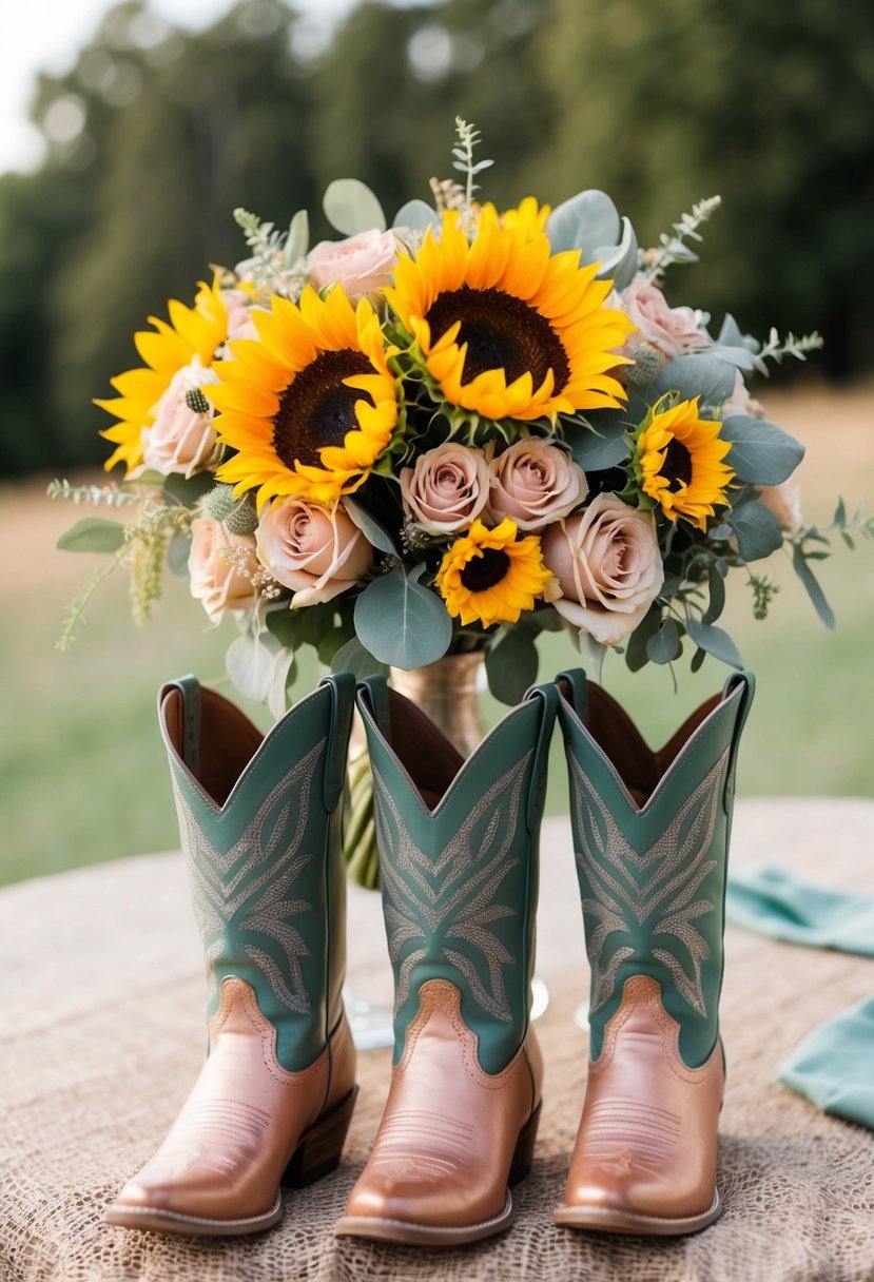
Query: Is the floral bouquet less than 140 cm away from where the picture was taken?
A) Yes
B) No
Result: A)
Query: If I'm looking through this camera, how far away is the teal cowboy boot at 457,971?
A) 62.4 cm
B) 182.2 cm
C) 106.6 cm
Result: C)
Query: how far apart the teal cowboy boot at 457,971 and the point at 296,1081
A) 11.0 cm
B) 3.5 cm
C) 7.5 cm
D) 5.1 cm
Result: A)
Query: Compute the norm of the vector from the cowboy boot at 648,956 to the floral bouquet at 449,441.
A) 53.6 cm
B) 31.0 cm
C) 92.4 cm
D) 18.0 cm
Result: B)
